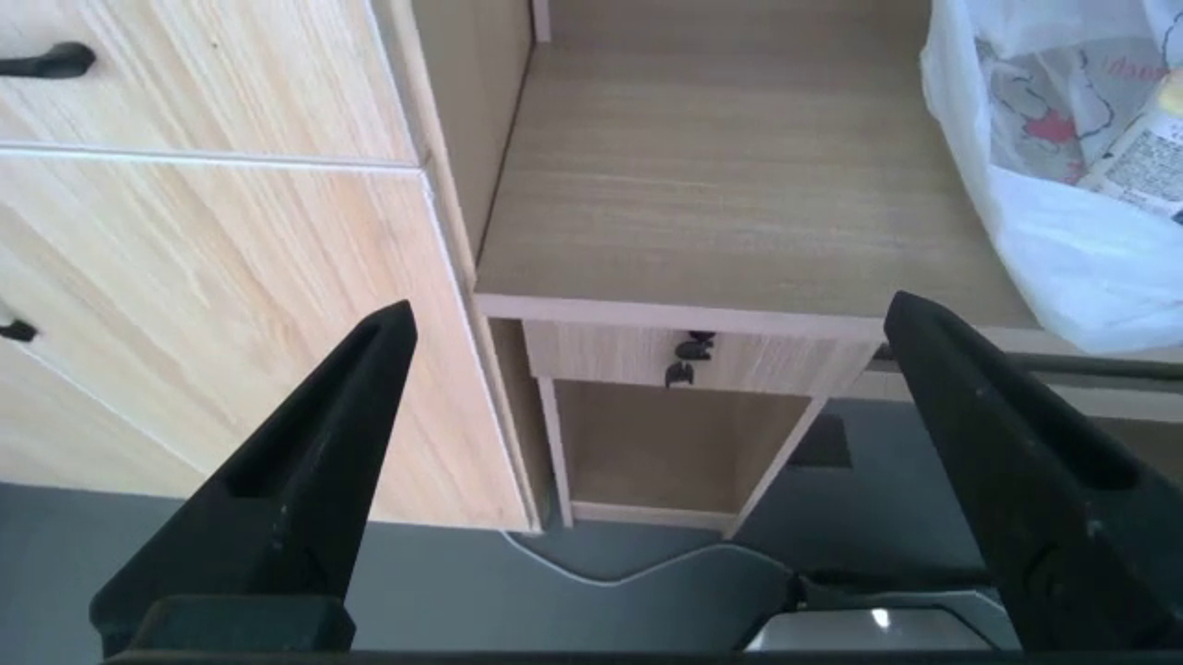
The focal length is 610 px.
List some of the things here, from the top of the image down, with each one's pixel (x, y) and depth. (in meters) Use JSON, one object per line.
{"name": "light wood cabinet", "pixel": [220, 76], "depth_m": 0.310}
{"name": "white plastic bag", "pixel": [1024, 95], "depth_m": 0.572}
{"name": "light wood cabinet", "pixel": [707, 220], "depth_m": 0.487}
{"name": "light wood cabinet", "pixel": [191, 298], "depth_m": 0.477}
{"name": "light wood cabinet", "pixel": [52, 433], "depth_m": 0.753}

